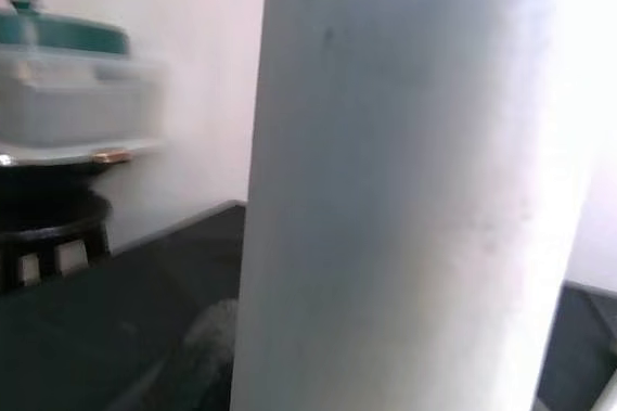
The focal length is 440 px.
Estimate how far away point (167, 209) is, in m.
0.835
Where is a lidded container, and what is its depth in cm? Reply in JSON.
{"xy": [40, 97], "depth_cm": 62.5}
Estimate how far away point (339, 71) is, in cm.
5.1
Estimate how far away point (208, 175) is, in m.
0.780
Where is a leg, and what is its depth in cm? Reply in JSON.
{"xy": [398, 193], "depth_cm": 5.2}
